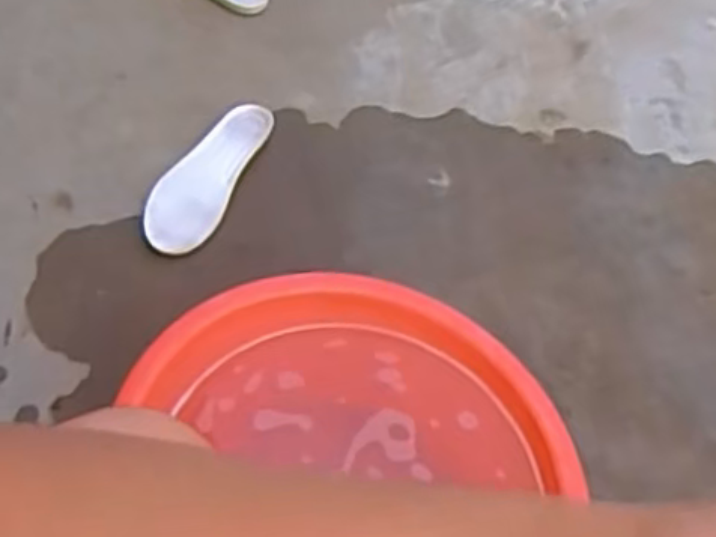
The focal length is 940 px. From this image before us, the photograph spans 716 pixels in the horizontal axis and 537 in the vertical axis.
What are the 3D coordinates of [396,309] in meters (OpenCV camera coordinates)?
(0.030, 0.034, 0.846)

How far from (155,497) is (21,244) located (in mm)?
762

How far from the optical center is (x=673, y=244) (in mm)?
1081

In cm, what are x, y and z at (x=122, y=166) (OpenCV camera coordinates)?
(-27.3, -11.8, 105.7)

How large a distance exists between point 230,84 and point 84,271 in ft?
1.108

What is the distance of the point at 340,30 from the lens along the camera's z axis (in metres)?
1.233

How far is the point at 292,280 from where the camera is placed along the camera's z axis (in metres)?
0.835

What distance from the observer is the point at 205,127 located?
42.91 inches

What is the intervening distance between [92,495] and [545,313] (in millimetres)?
774

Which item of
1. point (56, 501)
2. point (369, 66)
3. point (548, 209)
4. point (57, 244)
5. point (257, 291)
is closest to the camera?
point (56, 501)

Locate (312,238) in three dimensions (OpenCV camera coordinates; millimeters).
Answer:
(-52, -34, 1023)

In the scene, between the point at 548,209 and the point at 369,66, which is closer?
the point at 548,209

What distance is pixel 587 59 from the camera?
124.8 cm

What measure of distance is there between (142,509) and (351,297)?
57.9cm

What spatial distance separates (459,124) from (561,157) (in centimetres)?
12.3

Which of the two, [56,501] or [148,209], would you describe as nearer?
[56,501]

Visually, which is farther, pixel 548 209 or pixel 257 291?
pixel 548 209

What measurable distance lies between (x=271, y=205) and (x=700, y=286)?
453mm

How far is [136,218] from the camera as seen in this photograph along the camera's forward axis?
1003mm

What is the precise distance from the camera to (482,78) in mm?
1205

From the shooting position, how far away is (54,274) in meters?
0.931

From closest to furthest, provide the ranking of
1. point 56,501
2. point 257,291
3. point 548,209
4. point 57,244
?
point 56,501 < point 257,291 < point 57,244 < point 548,209

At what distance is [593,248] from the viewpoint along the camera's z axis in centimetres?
106.0
